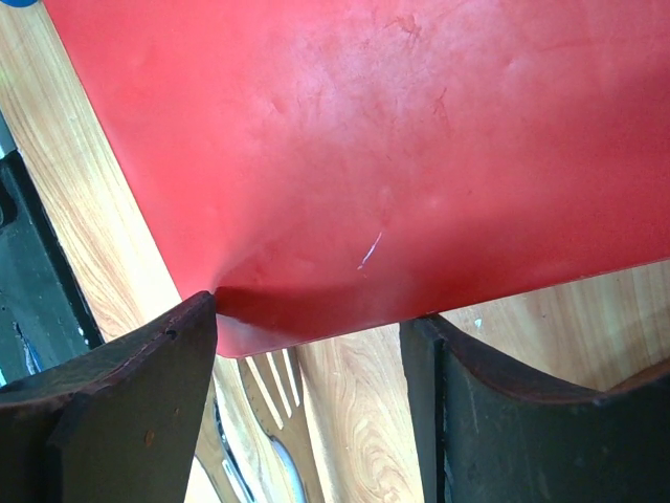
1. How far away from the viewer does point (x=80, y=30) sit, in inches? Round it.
About 5 in
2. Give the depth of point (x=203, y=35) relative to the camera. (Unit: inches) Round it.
About 5 in
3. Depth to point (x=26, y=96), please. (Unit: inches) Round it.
About 10 in
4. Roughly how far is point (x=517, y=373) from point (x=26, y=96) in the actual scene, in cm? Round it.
About 30 cm
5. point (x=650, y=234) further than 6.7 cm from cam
Yes
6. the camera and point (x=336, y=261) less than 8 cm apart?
No
